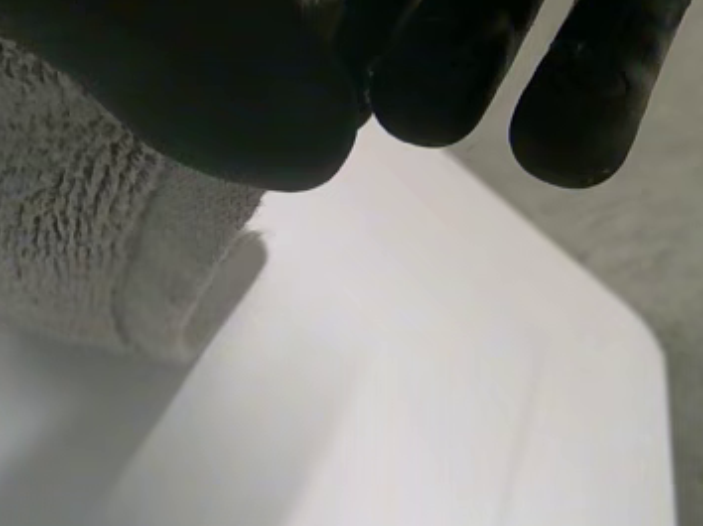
> What is the distance between the camera and point (410, 223) in m?
0.602 m
> Does point (632, 342) sit beyond the 1.5 m mark from the camera?
no
> Check whether the distance from the camera to point (531, 229) exceeds 0.3 m.
yes
> When you look at this picture and think about how far things are from the camera, which would you say is nearer, point (650, 465) or point (459, 217)?
point (650, 465)
> What's the distance from my viewpoint to point (485, 137) in m?
0.736 m
> In this image, is point (702, 78) over 1 m away from the camera?
no
